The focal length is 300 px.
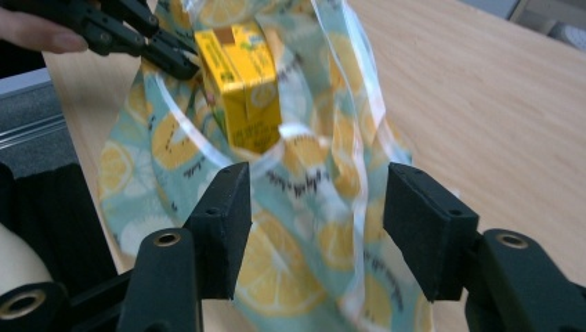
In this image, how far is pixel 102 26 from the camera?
21.1 cm

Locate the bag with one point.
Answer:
(290,228)

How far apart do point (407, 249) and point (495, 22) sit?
0.529 meters

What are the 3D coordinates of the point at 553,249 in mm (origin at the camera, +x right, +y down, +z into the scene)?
(188, 61, 215)

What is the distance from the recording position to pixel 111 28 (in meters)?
0.213

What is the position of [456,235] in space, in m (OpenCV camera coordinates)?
(0.039, 0.017, 0.070)

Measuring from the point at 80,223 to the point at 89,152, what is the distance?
0.086 meters

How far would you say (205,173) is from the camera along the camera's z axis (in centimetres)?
17.8

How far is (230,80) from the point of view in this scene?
0.501 ft

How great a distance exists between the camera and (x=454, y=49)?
0.402 metres

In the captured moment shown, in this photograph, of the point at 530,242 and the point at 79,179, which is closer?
the point at 530,242

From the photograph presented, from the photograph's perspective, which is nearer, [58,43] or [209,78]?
[209,78]

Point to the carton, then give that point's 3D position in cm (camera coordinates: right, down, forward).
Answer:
(242, 83), at (-2.5, -4.2, 15.3)

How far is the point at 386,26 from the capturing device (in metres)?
0.435

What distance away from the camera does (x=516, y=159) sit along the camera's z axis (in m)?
0.272

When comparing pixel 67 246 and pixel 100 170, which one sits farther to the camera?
pixel 67 246

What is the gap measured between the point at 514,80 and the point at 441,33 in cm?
12.5

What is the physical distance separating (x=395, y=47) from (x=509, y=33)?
19.2cm

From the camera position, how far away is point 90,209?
1.002 ft
